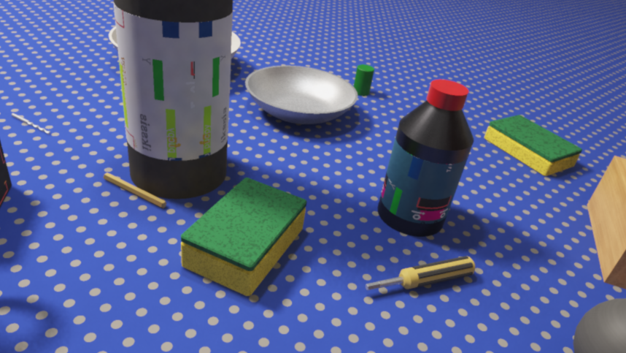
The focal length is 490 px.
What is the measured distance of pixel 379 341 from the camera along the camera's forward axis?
0.328 m

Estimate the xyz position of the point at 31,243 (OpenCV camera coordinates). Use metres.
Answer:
(-0.209, 0.049, 0.361)

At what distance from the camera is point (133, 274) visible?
349 mm

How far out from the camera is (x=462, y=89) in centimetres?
38.2

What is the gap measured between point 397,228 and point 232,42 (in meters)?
0.384

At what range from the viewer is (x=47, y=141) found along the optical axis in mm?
474

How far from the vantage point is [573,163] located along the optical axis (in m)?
0.567

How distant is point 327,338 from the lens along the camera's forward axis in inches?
12.77

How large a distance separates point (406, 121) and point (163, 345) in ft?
0.805

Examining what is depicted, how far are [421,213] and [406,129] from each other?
2.93 inches

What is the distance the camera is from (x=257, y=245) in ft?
1.132

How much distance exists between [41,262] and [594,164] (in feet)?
1.946

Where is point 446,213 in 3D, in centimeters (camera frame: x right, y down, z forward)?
(11.7, 3.3, 42.6)

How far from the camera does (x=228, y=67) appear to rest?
15.61 inches

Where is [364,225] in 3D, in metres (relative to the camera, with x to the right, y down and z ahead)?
(0.046, 0.043, 0.430)

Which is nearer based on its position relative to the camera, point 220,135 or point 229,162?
point 220,135

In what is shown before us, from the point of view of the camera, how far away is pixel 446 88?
379mm

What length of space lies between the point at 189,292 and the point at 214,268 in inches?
0.94

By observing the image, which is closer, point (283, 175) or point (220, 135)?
point (220, 135)

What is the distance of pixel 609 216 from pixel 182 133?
0.386 metres
